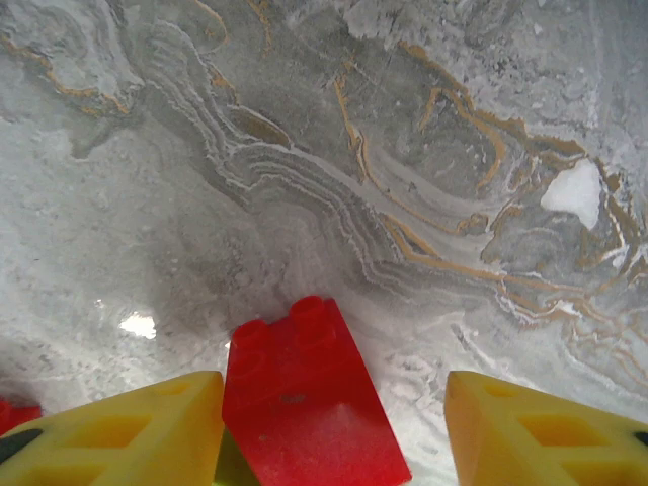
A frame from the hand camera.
Give me the range from the camera to the red brick near (304, 395). Measure in centimetres. Return JSON.
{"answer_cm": 8.2}
distance from camera to the spot at (355, 242)? Measure in centimetres. Return JSON.
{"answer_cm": 10.9}
Looking at this photo, what's the depth of the spot at (538, 219)? Measure in centimetres. Return JSON.
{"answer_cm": 11.7}
From this vantage point, how far off is the spot at (524, 23)? Measure in centimetres. Return JSON.
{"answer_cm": 10.2}
What's the range from the camera to the spot at (317, 381)? Measure in centimetres. Return JSON.
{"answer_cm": 8.2}
Give me the range from the camera to the spot at (471, 419). Measure in centimetres. Return JSON.
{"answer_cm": 7.6}
Between the spot at (342, 406) and the spot at (154, 30), what's the distance? Measure in centimetres. Return JSON.
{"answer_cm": 9.3}
what depth is the spot at (154, 30) at
Measure in centimetres. Return JSON.
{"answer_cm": 8.8}
